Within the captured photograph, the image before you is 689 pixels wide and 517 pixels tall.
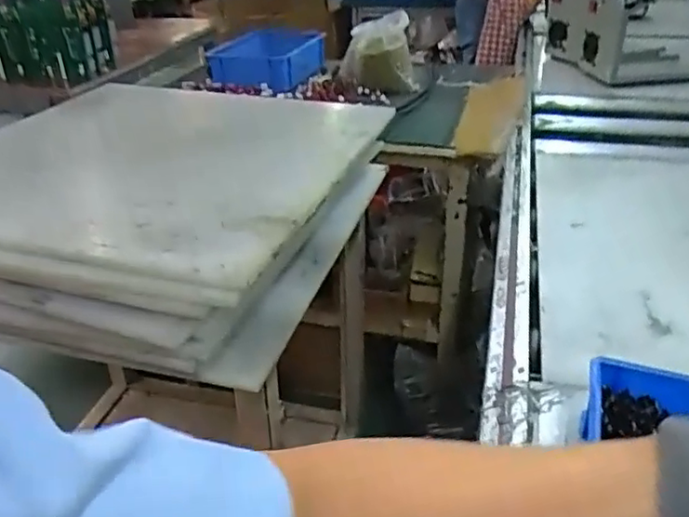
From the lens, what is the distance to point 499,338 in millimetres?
658

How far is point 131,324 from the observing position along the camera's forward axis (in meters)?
0.63

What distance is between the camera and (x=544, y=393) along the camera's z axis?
22.83 inches

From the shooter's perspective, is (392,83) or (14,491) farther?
(392,83)

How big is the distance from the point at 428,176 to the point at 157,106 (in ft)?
2.66

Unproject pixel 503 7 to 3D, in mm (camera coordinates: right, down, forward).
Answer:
(543, -856, 2143)

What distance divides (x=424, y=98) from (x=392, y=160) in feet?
1.19

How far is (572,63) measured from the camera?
1671mm

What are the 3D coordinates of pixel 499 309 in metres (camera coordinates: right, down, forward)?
(0.174, 0.057, 0.702)

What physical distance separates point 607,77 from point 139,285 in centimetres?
124.3

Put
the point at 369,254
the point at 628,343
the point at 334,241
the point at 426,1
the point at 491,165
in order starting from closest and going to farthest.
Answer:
the point at 628,343 < the point at 334,241 < the point at 491,165 < the point at 369,254 < the point at 426,1

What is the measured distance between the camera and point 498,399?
57.4 centimetres

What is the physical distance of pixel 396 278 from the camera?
141.4 centimetres

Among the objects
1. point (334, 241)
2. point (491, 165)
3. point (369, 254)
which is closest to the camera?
point (334, 241)

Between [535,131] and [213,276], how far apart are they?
2.866 feet

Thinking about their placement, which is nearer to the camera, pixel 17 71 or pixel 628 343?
pixel 628 343

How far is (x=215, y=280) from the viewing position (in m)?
0.62

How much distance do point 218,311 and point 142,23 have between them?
1.29m

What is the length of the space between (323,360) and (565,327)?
3.042 ft

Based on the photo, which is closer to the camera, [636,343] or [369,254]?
[636,343]

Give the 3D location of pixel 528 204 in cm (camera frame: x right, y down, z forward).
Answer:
(28.5, -8.4, 97.1)

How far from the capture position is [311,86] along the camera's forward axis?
1489mm

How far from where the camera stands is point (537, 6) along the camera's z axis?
222.9cm
